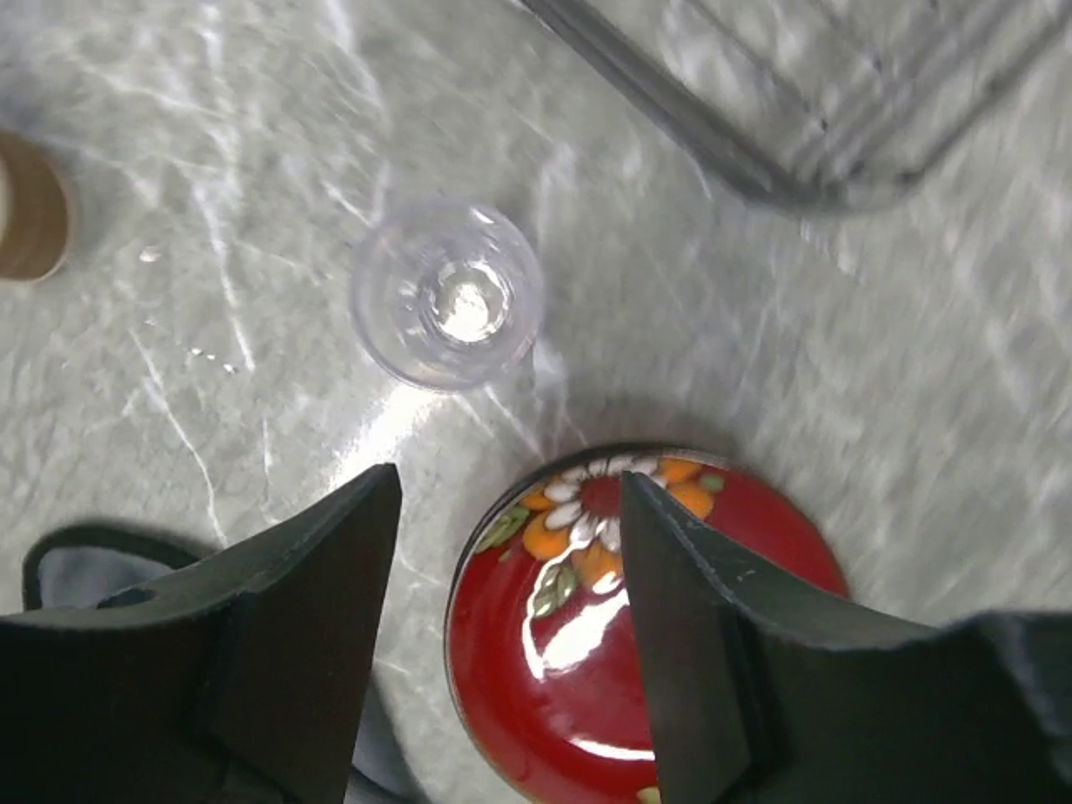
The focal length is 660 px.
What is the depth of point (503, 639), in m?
0.26
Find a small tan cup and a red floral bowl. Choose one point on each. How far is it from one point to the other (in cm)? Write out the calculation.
Small tan cup: pixel (36, 205), depth ~ 25.7 cm
Red floral bowl: pixel (541, 645), depth ~ 26.6 cm
Gap in the image plane ~ 26.8 cm
Depth gap = 26.6 - 25.7 = 0.9 cm
Total distance = sqrt(gap in the image plane**2 + depth gap**2) = sqrt(26.8**2 + 0.9**2) = 26.8 cm
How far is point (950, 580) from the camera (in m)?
0.30
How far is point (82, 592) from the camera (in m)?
0.29
